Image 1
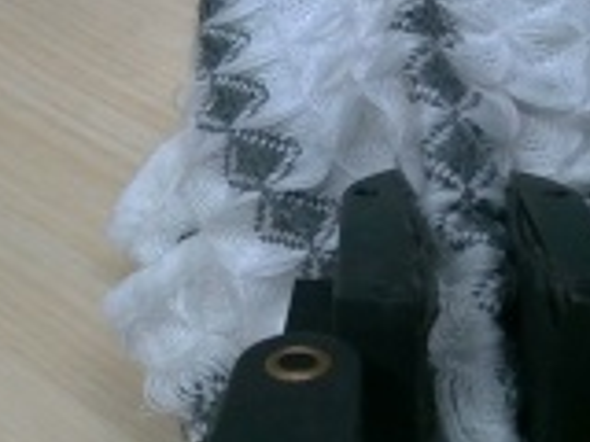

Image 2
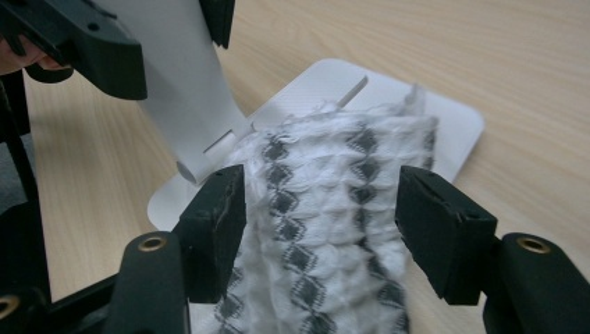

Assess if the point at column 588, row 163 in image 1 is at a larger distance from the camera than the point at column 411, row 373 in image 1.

Yes.

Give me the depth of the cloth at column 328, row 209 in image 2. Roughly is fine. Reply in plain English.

Roughly 0.11 m.

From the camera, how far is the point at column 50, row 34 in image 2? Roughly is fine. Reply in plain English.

I'd say 0.08 m.

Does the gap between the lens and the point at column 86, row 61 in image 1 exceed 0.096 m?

Yes.

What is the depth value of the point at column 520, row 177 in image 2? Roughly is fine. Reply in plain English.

The point at column 520, row 177 in image 2 sits about 0.16 m away.

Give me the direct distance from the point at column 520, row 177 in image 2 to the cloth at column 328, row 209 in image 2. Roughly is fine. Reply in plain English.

Just about 0.13 m.

